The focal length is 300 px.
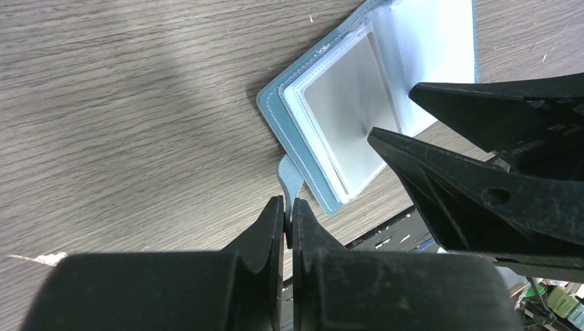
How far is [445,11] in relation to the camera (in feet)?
0.591

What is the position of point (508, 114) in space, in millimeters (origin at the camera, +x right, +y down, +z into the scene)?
(111, -26, 154)

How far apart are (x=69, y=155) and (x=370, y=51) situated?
152mm

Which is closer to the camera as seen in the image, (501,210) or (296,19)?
(501,210)

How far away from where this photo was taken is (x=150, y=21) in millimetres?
118

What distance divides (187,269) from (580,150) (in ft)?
0.613

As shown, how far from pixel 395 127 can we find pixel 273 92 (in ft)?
0.320

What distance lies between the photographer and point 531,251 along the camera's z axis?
11.6 centimetres

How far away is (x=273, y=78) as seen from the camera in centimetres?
15.5

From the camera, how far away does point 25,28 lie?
0.330 ft

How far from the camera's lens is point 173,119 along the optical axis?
0.138 meters

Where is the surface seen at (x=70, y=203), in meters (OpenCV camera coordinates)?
(-0.096, 0.017, 0.130)

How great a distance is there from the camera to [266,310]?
0.077 meters

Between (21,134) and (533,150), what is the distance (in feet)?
0.777

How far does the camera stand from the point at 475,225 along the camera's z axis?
0.149m

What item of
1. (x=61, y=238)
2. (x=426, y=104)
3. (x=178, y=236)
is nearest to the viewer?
(x=61, y=238)

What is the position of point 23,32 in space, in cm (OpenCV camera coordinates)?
(-9.0, -4.5, 10.1)

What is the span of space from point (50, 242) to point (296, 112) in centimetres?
12.7

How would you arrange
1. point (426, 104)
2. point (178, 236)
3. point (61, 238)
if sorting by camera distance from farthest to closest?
point (426, 104) → point (178, 236) → point (61, 238)

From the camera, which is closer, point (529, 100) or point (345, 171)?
point (529, 100)

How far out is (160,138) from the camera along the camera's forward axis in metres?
0.138

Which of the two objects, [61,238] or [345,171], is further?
[345,171]
